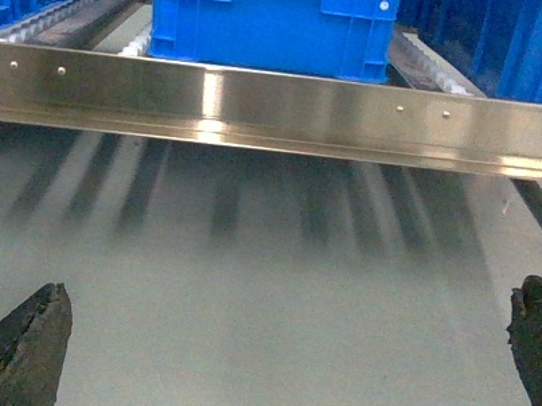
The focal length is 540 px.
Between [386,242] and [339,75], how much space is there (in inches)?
15.52

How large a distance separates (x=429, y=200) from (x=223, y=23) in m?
0.642

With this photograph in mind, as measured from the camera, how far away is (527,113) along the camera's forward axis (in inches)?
27.02

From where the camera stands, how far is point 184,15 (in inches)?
25.85

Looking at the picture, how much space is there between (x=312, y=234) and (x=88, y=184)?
43.7 centimetres

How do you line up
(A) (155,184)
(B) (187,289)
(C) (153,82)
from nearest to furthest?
1. (C) (153,82)
2. (B) (187,289)
3. (A) (155,184)

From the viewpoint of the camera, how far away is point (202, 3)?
65.0 centimetres

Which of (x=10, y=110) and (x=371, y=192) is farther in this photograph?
(x=371, y=192)

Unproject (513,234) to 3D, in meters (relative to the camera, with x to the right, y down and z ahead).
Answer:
(0.466, 0.061, 1.072)

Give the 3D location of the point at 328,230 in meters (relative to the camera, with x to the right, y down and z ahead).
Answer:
(0.105, 0.051, 1.003)

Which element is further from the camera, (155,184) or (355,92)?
(155,184)

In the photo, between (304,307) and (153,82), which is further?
(304,307)

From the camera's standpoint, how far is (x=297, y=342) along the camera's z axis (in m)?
0.792

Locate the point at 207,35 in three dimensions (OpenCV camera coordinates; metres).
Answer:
(-0.080, -0.212, 0.671)

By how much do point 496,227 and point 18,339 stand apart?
3.636ft

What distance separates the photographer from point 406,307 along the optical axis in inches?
34.57

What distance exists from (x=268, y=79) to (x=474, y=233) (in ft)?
2.001

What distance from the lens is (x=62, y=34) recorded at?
78.4 centimetres

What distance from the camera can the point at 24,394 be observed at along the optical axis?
0.259 ft

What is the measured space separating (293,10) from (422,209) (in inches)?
22.82

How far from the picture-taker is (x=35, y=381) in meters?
0.082

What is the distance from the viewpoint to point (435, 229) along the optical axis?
3.456ft

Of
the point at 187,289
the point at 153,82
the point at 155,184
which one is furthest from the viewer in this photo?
the point at 155,184
